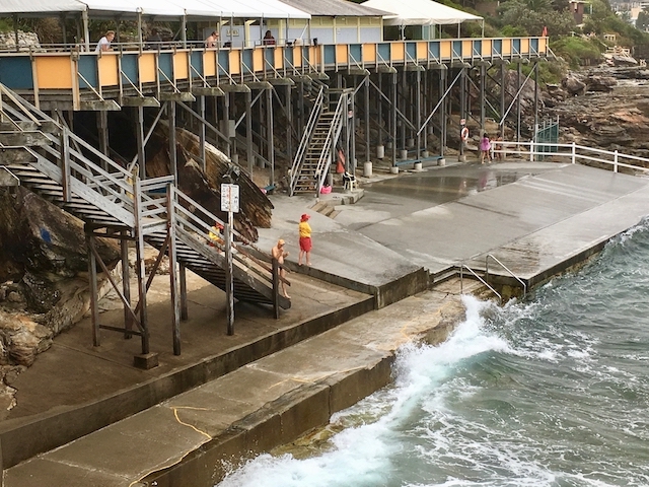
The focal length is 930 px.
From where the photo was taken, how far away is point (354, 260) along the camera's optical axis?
22469 millimetres

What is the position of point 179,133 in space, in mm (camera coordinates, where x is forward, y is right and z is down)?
(24141, -3749, -2854)

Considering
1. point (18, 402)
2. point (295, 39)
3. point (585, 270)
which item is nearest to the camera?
point (18, 402)

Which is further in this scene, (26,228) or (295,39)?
(295,39)

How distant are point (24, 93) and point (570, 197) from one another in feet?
68.7

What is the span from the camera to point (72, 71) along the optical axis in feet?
58.0

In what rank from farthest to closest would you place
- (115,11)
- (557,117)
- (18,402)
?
(557,117), (115,11), (18,402)

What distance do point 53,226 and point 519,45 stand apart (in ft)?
98.0

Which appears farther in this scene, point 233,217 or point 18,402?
point 233,217

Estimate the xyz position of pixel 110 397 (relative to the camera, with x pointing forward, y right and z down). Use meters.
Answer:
(14.17, -3.27, 2.34)

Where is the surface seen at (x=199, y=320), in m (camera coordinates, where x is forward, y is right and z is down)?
(18.17, -2.45, 1.50)

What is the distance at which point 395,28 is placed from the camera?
47.1 meters

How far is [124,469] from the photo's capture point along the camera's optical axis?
1273 centimetres

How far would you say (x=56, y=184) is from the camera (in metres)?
14.9

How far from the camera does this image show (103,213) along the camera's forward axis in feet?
50.6

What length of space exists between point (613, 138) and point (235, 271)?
37.1 meters

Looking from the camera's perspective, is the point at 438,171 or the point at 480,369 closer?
the point at 480,369

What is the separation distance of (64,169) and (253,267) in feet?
19.7

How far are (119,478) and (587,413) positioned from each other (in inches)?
343

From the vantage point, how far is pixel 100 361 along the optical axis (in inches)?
620

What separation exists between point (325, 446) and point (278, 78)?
1571cm

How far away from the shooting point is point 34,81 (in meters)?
17.6

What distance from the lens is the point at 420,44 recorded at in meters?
36.7
